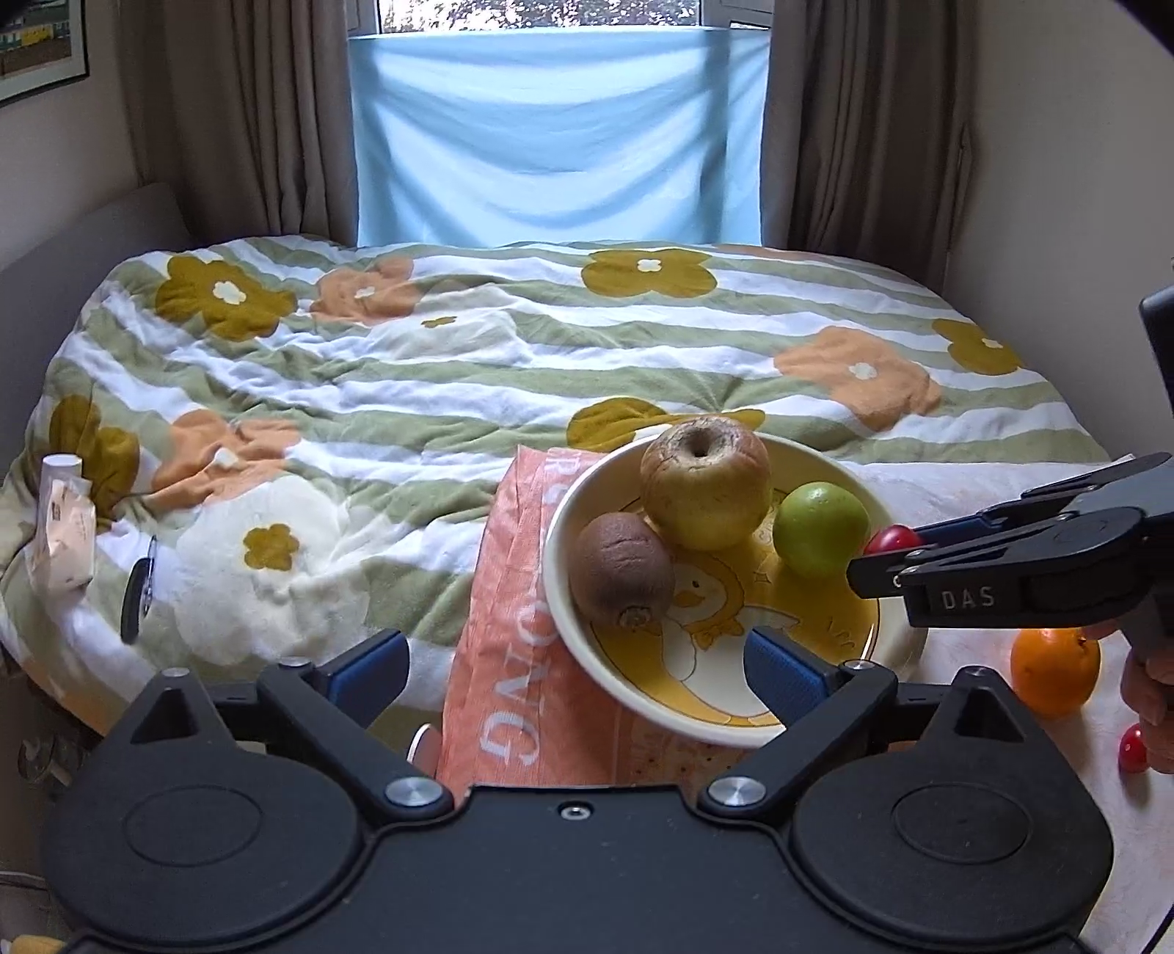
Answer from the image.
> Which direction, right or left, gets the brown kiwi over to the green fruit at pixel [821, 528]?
right
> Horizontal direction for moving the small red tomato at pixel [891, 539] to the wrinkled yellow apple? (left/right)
left
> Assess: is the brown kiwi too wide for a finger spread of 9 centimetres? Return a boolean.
false
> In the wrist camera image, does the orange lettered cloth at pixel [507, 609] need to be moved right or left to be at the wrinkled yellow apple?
right
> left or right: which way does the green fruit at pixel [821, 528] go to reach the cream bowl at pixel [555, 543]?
left
